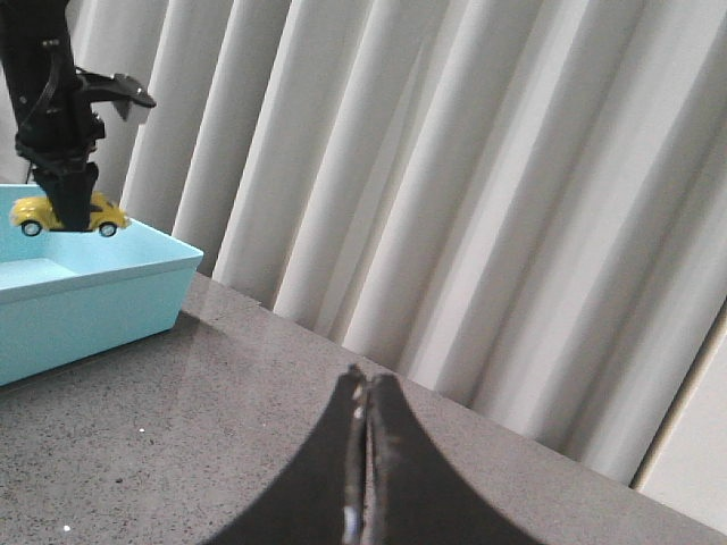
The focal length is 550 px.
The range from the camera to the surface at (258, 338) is 0.74 metres.
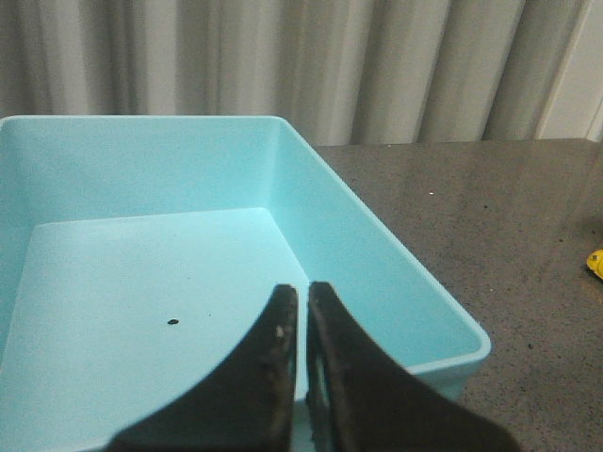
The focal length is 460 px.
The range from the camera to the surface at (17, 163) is 0.38 metres.
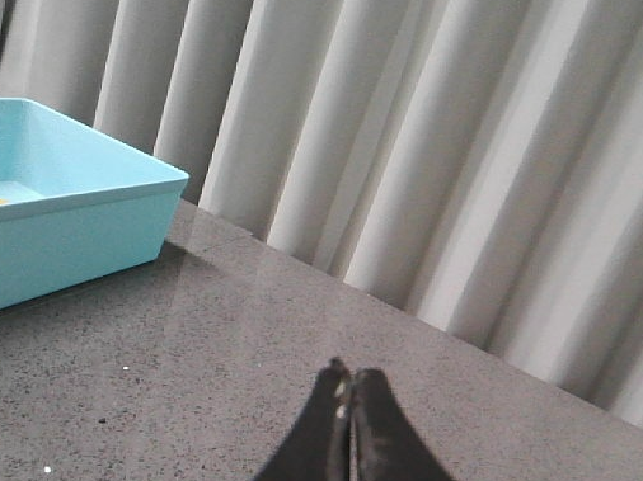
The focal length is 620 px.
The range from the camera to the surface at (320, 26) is 0.81 metres.
